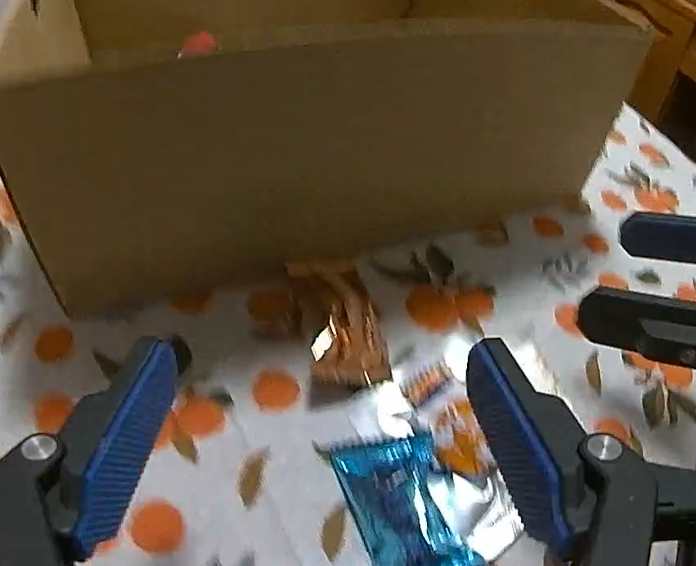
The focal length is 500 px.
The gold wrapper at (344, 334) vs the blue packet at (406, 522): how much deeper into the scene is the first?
43 mm
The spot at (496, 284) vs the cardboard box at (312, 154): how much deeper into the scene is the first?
68 mm
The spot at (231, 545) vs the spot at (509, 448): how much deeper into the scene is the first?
64 mm
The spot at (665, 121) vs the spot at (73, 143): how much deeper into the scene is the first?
1050 mm
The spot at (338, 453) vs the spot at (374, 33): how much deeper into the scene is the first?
36 mm
